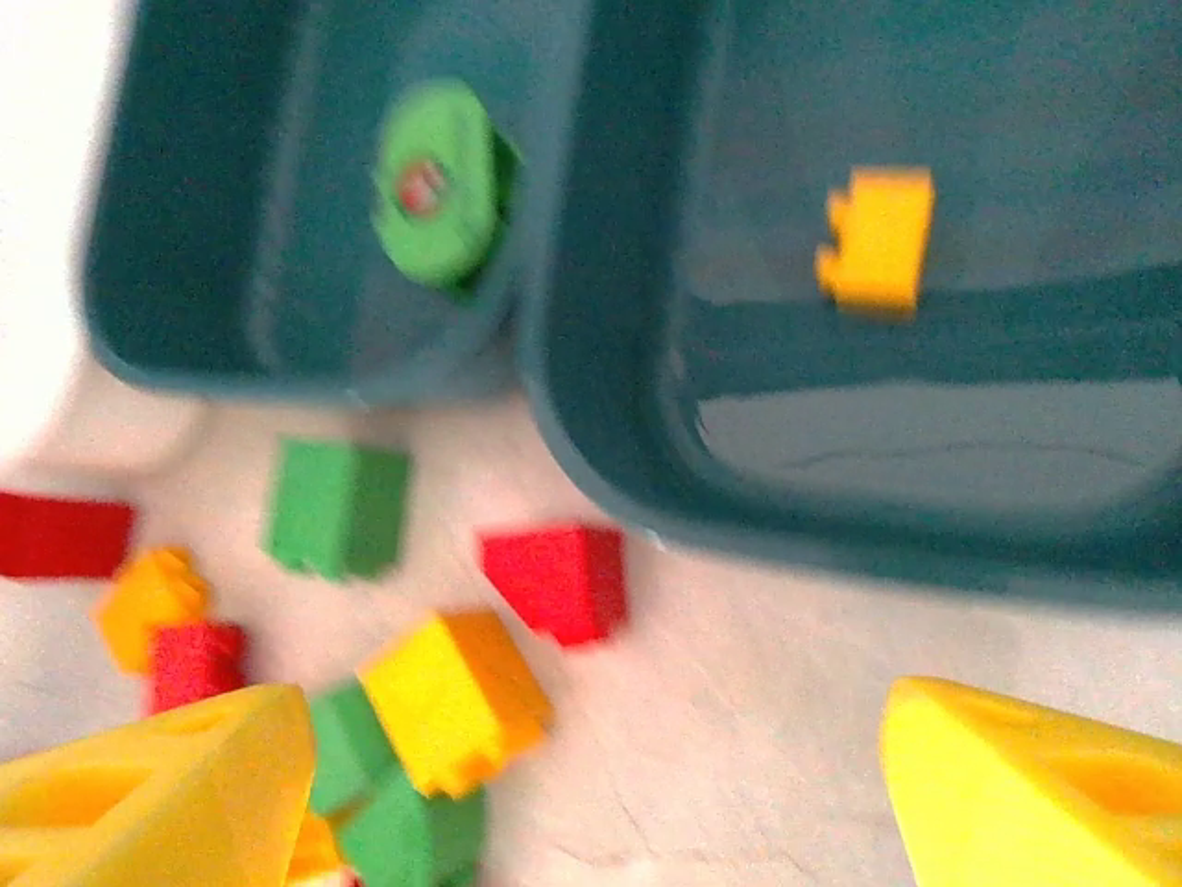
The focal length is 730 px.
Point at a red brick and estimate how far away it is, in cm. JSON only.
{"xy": [554, 579], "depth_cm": 18.9}
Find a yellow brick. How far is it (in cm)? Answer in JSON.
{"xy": [876, 237], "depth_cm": 18.6}
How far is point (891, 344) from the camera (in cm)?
19.3
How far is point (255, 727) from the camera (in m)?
0.079
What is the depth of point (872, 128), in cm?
20.5
